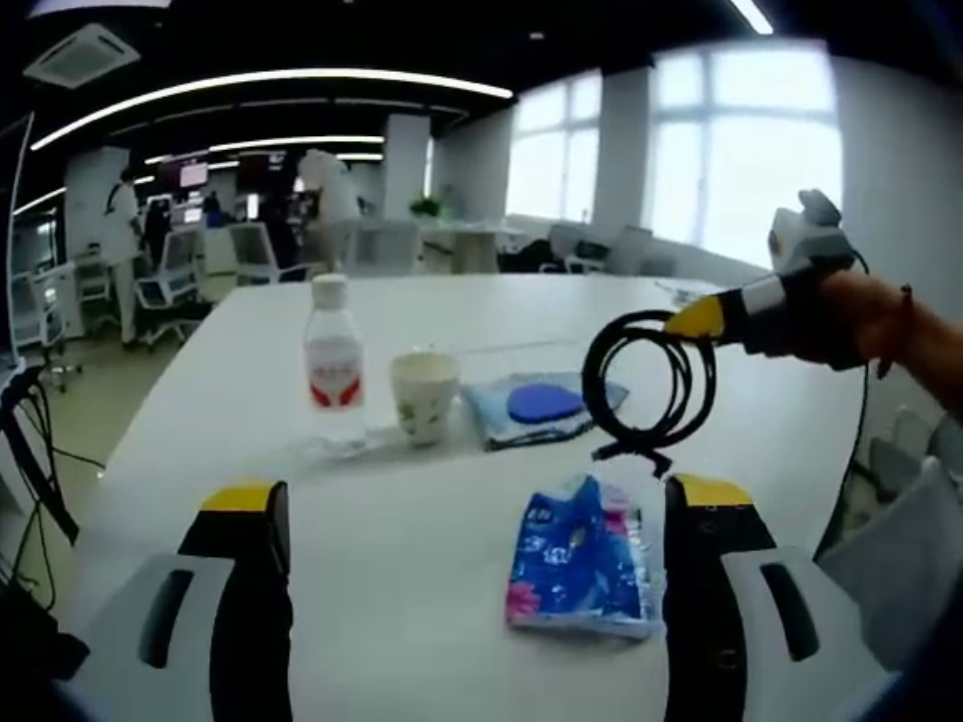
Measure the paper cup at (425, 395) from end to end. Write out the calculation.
Real size: about 9.9 cm
Endpoints: (425, 351), (425, 445)
Size in the image = 445 - 351 = 94 px
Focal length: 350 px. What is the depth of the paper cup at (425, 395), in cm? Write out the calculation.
Depth = focal length * real size / size in the image = 350 * 9.9 / 94 = 36.9 cm
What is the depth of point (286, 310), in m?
0.743
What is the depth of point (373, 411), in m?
0.410
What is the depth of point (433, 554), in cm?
23.1
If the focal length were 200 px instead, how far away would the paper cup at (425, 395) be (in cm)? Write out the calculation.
Depth = focal length * real size / size in the image = 200 * 9.9 / 94 = 21.1 cm
